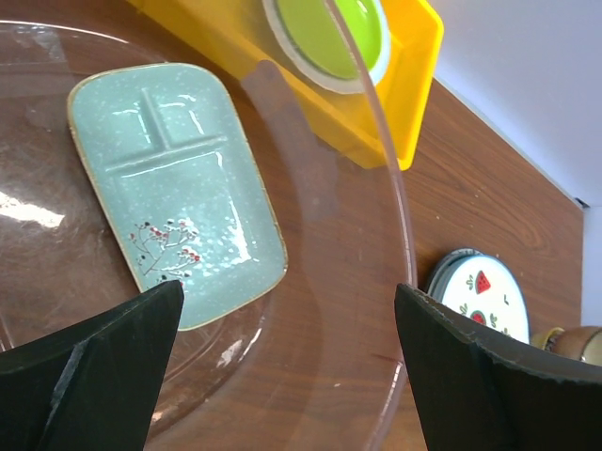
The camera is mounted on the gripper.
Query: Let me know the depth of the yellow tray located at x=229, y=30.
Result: 30.9 cm
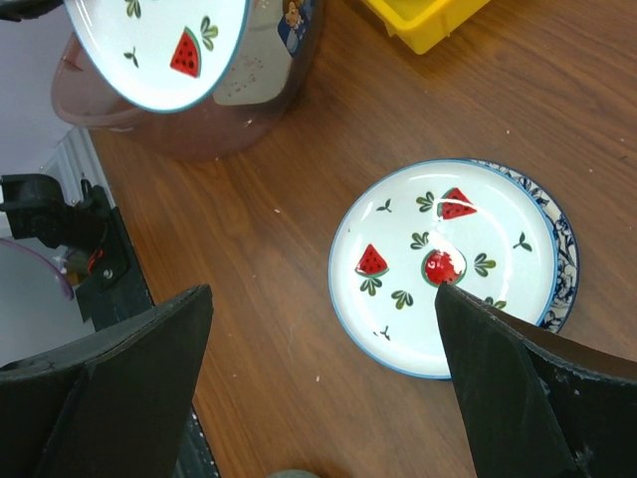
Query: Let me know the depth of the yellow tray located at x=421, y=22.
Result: 41.8 cm
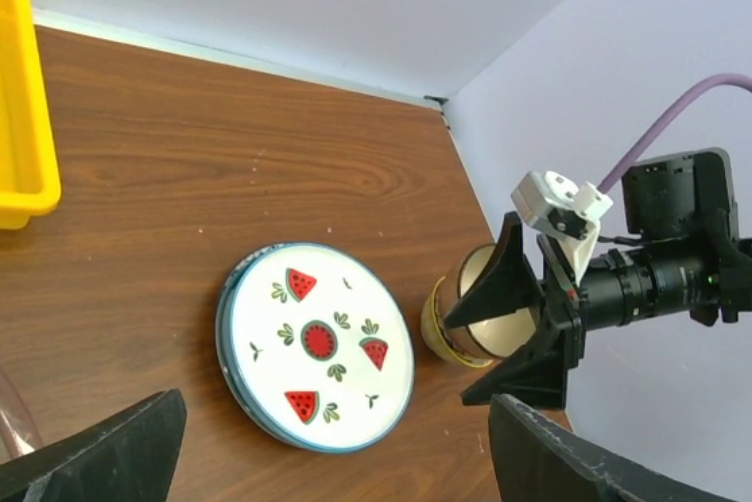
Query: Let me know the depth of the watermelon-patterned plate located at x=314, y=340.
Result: 50.6 cm
